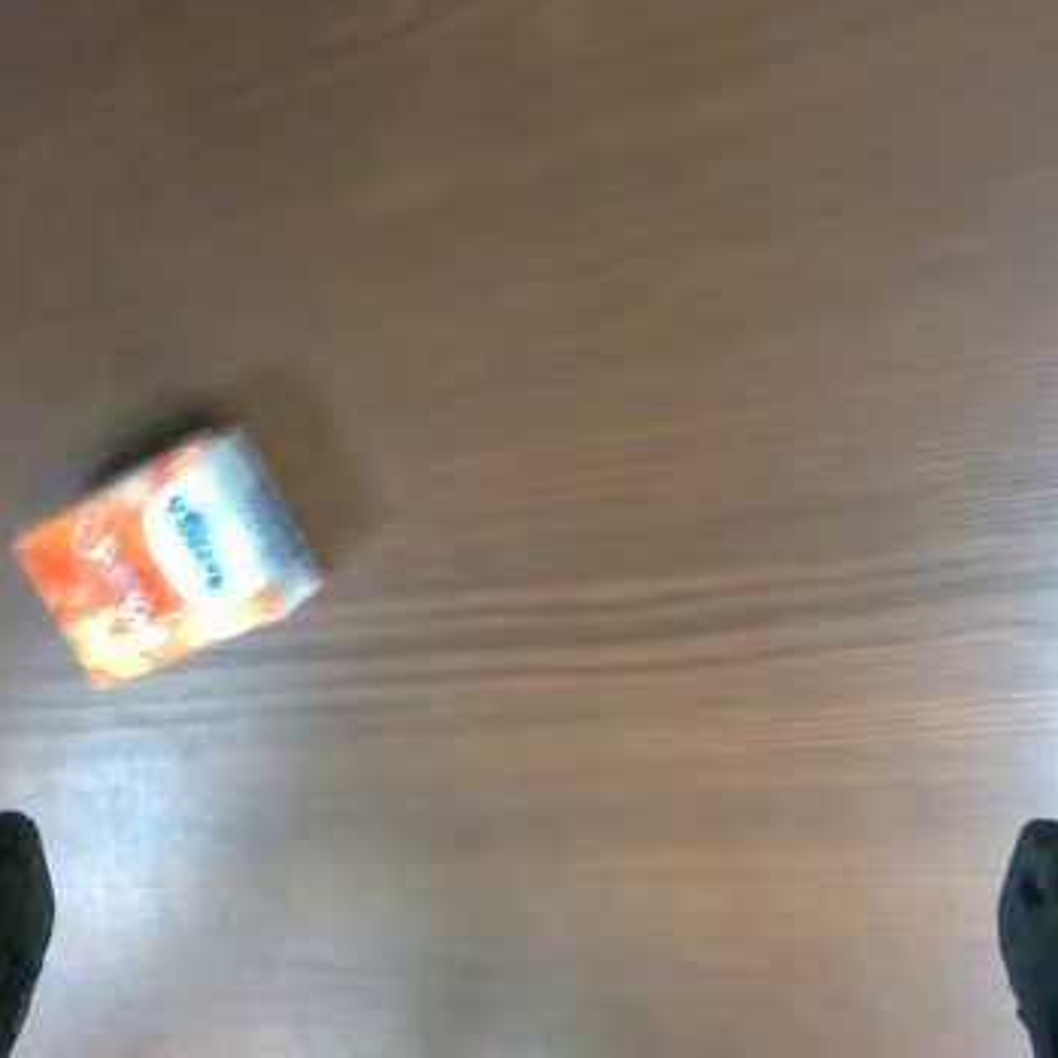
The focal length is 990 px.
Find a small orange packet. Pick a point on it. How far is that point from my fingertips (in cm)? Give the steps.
Where the fingertips would meet: at (516, 869), depth ≈ 9.5 cm
Small orange packet: at (168, 562), depth ≈ 27.4 cm
Ahead = object depth - fingertip depth = 27.4 - 9.5 = 17.9 cm
Right of the fingertips ≈ -9.8 cm
Down from the fingertips ≈ -2.0 cm
Distance = sqrt(ahead^2 + right^2 + down^2) = sqrt(17.9^2 + (-9.8)^2 + (-2.0)^2) = 20.5 cm
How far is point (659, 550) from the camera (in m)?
0.265
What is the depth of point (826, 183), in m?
0.221
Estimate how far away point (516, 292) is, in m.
0.250
